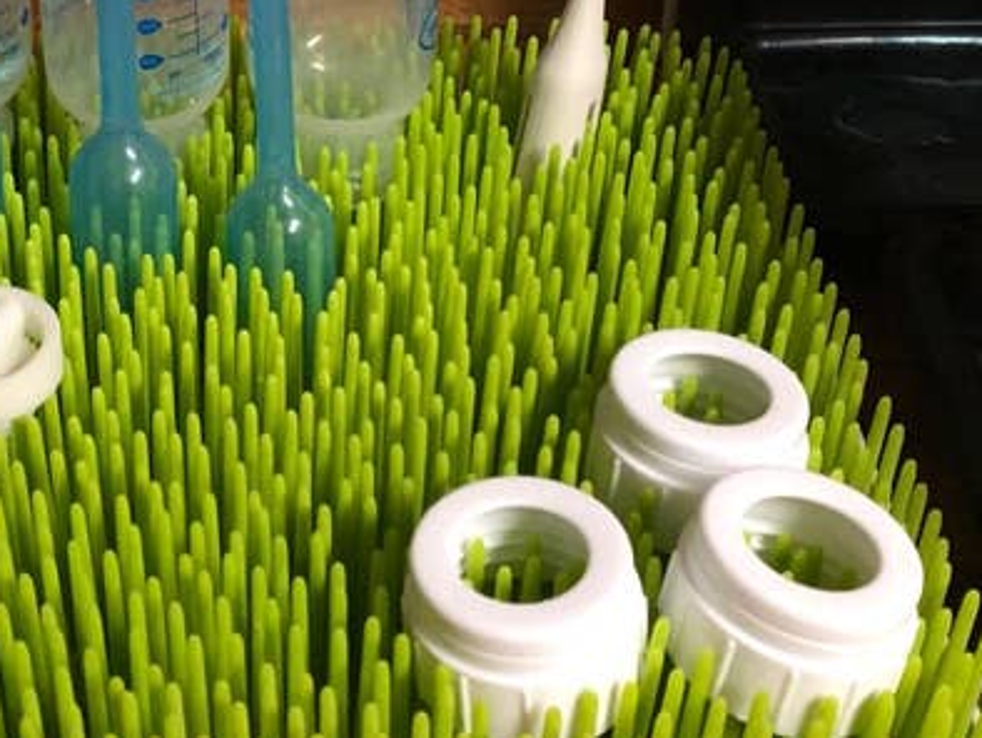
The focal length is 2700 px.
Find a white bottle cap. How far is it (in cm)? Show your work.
Location: (527, 632)
Opposite edges: (467, 484), (601, 729)
Apparent size = √((601 − 467)² + (729 − 484)²) = 279 px
Real size ≈ 5.5 cm
Distance from the camera = focal length × real size / apparent size = 2700 × 5.5 / 279 = 53.2 cm
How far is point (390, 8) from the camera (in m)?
0.705
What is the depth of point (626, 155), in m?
0.674
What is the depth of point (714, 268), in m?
0.629
